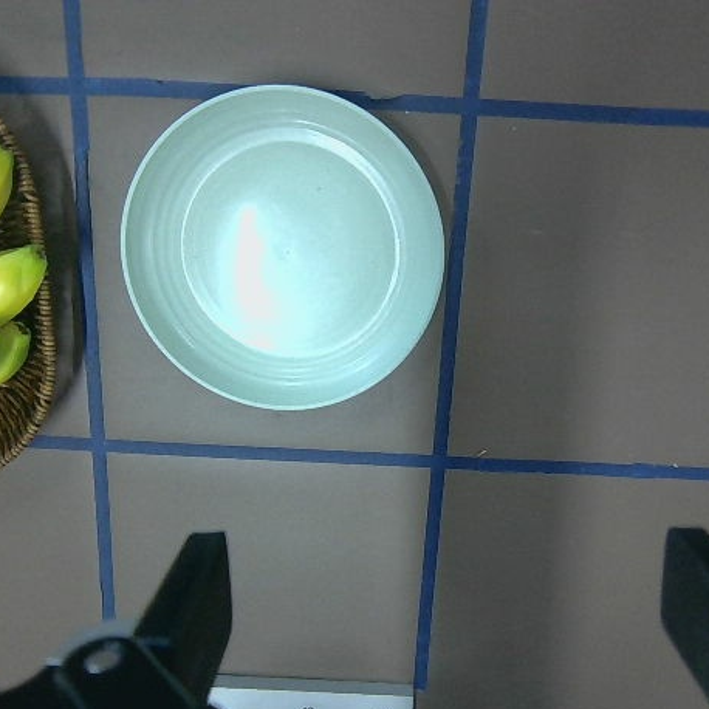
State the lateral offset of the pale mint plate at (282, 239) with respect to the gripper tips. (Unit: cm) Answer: My estimate is 8.8 cm left.
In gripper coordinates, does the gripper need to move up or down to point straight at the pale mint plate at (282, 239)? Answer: You'd move up.
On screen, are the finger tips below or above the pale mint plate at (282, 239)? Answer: In the photo, the finger tips are below the pale mint plate at (282, 239).
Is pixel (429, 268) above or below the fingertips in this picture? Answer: In the picture, pixel (429, 268) is above the fingertips.
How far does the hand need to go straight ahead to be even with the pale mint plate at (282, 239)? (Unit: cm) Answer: 31.7 cm from the fingertips.
